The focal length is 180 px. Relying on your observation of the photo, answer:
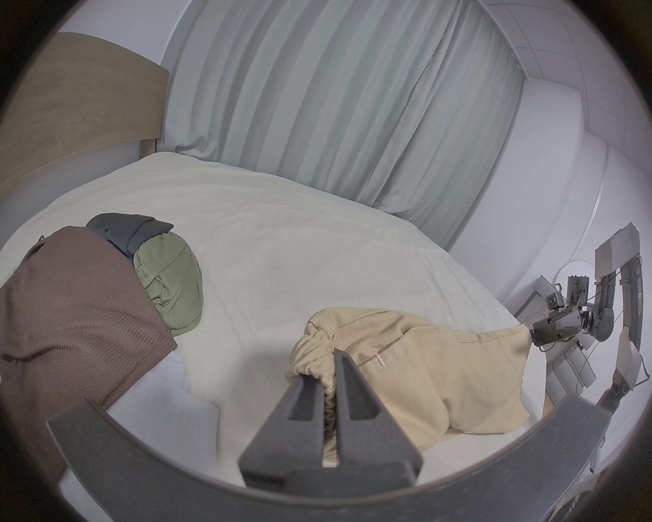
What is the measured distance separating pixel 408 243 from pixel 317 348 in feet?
2.769

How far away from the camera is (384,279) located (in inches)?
16.16

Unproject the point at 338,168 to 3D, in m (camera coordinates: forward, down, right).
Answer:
(1.101, -0.623, 0.086)

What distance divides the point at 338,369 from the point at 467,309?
1.950 ft

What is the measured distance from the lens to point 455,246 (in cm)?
174.4

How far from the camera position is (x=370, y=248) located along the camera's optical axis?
538 mm

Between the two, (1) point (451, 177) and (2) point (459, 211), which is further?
(2) point (459, 211)

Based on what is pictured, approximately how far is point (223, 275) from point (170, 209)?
0.246 m

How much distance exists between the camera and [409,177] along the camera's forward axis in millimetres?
1220

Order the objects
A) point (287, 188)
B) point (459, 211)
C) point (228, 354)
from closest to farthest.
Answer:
point (228, 354), point (287, 188), point (459, 211)

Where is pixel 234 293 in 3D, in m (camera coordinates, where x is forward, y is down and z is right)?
(0.226, 0.045, -0.126)

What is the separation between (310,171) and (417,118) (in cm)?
85.2

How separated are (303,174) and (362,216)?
0.488 m

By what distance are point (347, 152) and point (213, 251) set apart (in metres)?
1.095

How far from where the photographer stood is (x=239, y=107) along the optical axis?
2.279ft

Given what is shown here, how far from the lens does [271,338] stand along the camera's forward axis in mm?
196

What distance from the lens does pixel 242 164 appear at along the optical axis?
2.999ft

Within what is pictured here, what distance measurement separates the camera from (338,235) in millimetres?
537

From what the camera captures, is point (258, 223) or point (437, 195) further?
point (437, 195)

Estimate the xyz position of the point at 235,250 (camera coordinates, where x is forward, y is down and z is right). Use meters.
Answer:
(0.296, -0.019, -0.162)

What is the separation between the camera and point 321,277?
328 mm

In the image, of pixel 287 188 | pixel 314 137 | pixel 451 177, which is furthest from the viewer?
pixel 451 177

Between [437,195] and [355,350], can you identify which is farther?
[437,195]
